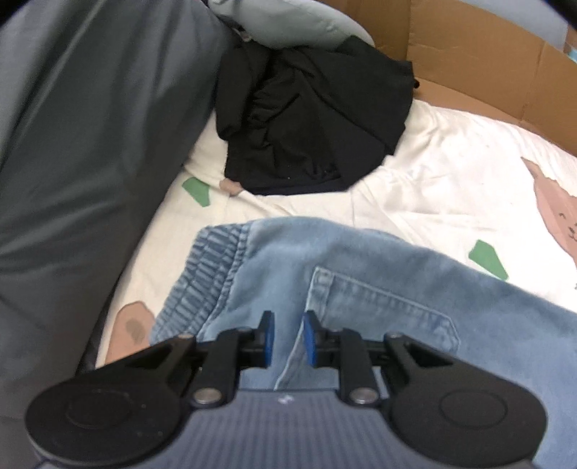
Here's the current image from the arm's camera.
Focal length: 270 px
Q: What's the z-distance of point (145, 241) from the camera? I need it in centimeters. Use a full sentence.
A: Looking through the camera, point (145, 241) is about 30.4 cm away.
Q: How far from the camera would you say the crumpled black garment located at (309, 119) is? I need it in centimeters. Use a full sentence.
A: The depth at the crumpled black garment located at (309, 119) is 28.3 cm.
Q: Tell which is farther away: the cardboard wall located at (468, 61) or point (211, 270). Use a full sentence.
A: Between the cardboard wall located at (468, 61) and point (211, 270), the more distant from the lens is the cardboard wall located at (468, 61).
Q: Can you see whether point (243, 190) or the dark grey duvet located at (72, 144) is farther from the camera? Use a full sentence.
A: Seen from the camera, of point (243, 190) and the dark grey duvet located at (72, 144) the further one is point (243, 190).
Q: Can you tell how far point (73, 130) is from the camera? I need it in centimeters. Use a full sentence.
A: Relative to the camera, point (73, 130) sits at a depth of 17.7 cm.
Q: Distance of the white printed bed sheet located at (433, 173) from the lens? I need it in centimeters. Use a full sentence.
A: Relative to the camera, the white printed bed sheet located at (433, 173) sits at a depth of 28.1 cm.
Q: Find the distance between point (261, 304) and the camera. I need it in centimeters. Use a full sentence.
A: From where the picture was taken, point (261, 304) is about 19.3 cm away.
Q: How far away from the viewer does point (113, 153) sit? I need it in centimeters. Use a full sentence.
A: The photo places point (113, 153) at a depth of 22.6 cm.
